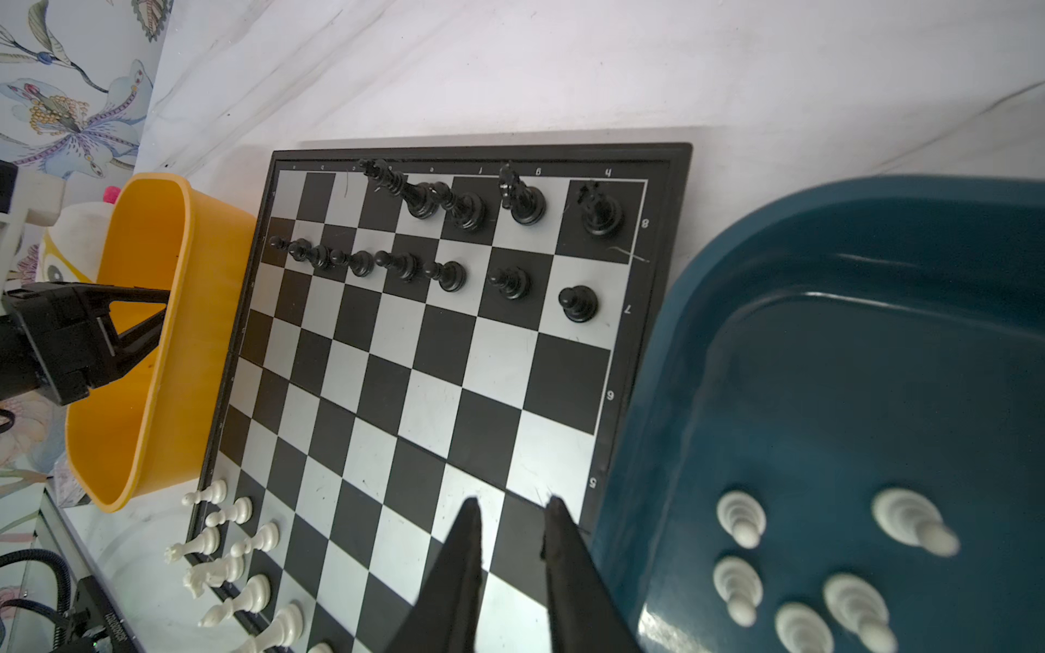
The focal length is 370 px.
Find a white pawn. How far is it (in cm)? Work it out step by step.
Location: (905, 513)
Edges: (908, 544), (926, 498)
Size in pixels = √((926 − 908)² + (544 − 498)²) = 49 px
True size ≈ 1.5 cm
Depth = focal length × true size ÷ size in pixels = 370 × 1.5 ÷ 49 = 11.3 cm
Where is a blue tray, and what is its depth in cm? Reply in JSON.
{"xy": [843, 365], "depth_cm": 13.4}
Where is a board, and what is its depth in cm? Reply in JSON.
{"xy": [404, 398], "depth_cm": 20.8}
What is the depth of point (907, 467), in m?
0.124
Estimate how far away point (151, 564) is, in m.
0.360
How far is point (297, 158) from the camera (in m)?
0.283
